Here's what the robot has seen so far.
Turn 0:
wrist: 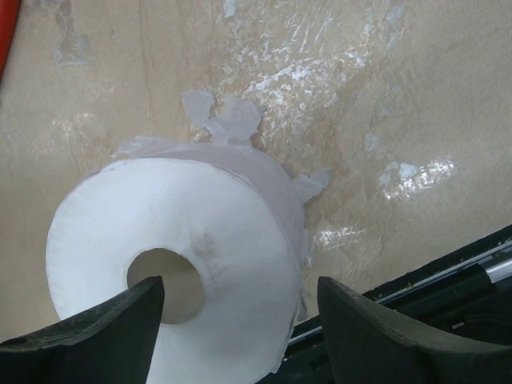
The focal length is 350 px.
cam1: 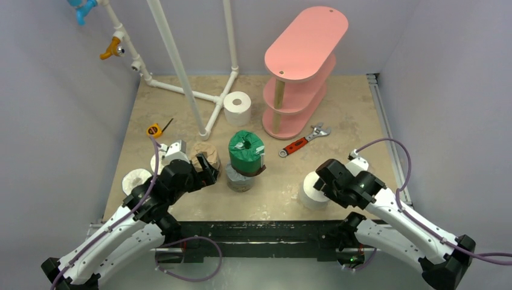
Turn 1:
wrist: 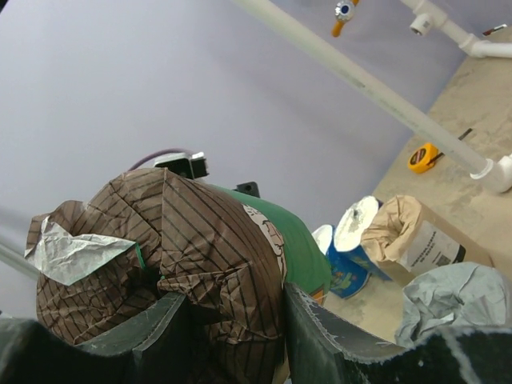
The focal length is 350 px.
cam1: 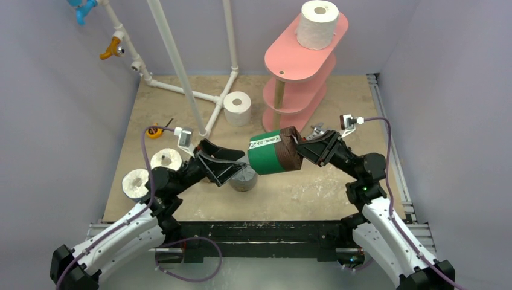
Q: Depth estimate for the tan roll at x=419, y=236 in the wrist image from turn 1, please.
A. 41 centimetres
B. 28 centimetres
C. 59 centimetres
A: A
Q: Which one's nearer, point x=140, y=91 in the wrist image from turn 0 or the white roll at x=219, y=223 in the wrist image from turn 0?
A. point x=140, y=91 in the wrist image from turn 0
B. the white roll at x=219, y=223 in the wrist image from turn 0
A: B
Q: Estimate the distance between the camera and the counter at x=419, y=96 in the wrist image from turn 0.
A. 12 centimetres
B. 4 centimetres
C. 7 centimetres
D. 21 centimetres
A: D
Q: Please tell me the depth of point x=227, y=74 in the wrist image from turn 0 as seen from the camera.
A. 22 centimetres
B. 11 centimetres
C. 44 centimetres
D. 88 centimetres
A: A
